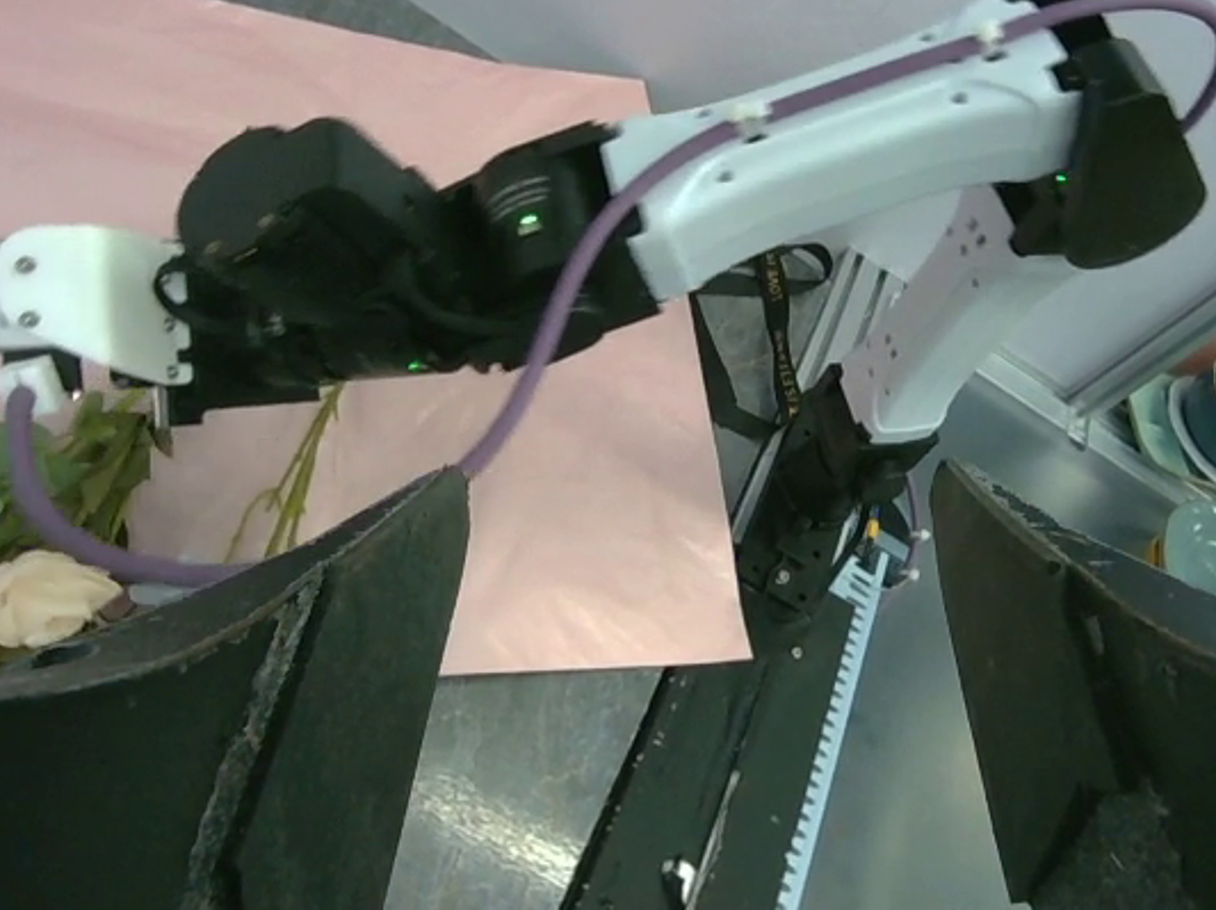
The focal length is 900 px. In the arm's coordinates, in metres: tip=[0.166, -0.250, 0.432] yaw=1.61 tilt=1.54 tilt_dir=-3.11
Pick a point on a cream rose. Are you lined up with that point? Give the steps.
Cream rose: pixel (42, 596)
Where the gripper would land, going straight down: (372, 865)
Gap right in the picture: about -0.170 m
Gap up in the picture: about 0.082 m
Picture right, in the arm's axes = (cos(yaw), sin(yaw)) = (cos(1.61), sin(1.61)) = (-0.039, 0.999)
Picture up, in the arm's axes = (-sin(yaw), cos(yaw)) = (-0.999, -0.039)
Move = gap right * picture right + gap up * picture up = -0.170 * (-0.039, 0.999) + 0.082 * (-0.999, -0.039) = (-0.075, -0.173) m
Goal = tip + move = (0.166, -0.250) + (-0.075, -0.173) = (0.091, -0.423) m
Length of the move = sqrt((-0.075)^2 + (-0.173)^2) = 0.189 m
Lined up (within 0.02 m)? 0.189 >= 0.02, so no
